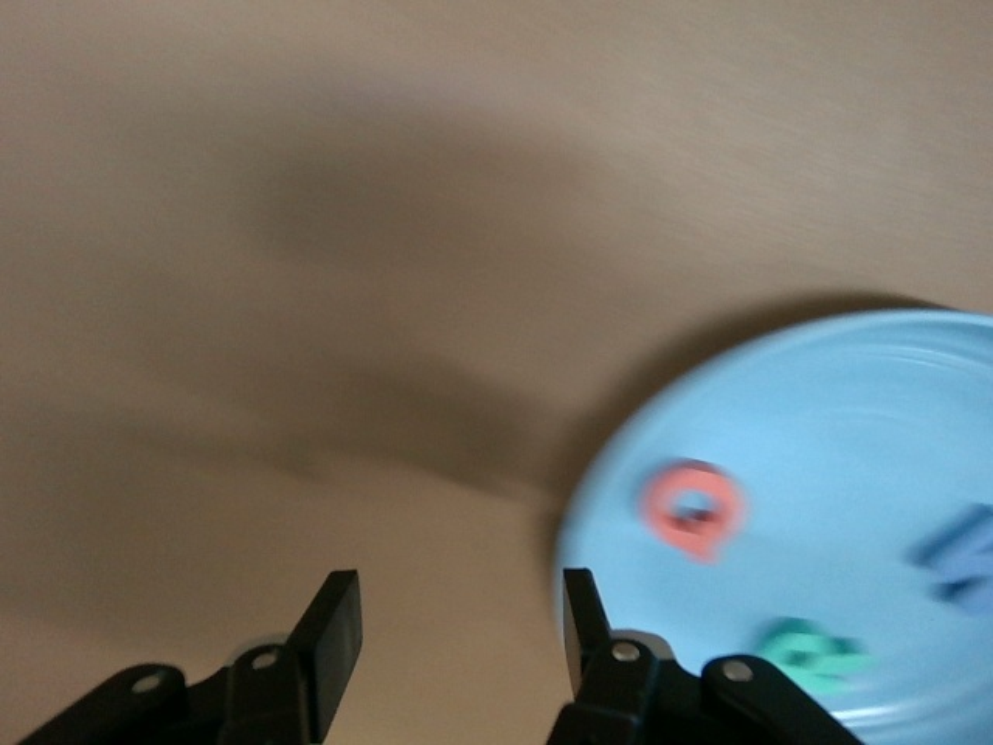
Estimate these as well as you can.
> whats the distance gripper tips -> the blue plate at (787, 511)
126 millimeters
